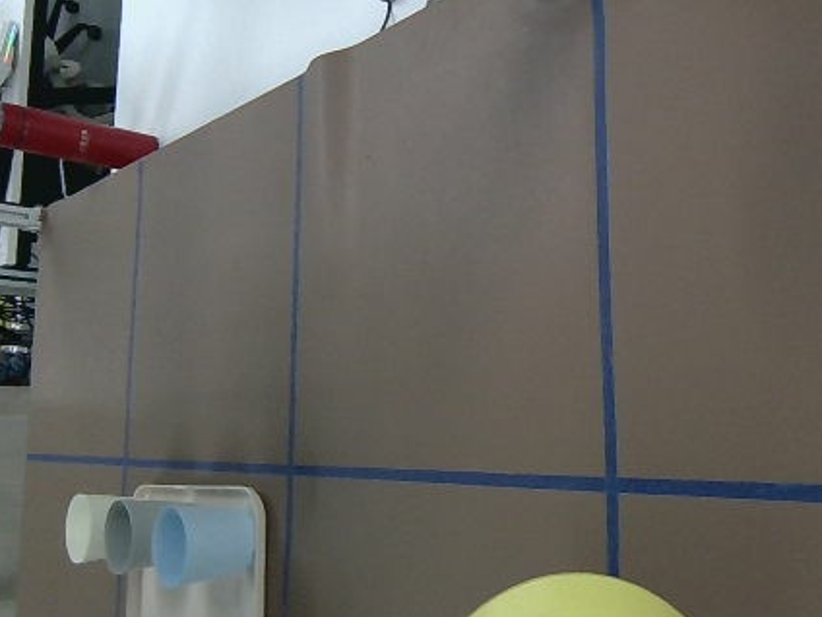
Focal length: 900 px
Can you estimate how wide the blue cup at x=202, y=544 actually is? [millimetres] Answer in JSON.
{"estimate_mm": 66}
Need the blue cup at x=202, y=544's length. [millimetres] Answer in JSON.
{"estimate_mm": 96}
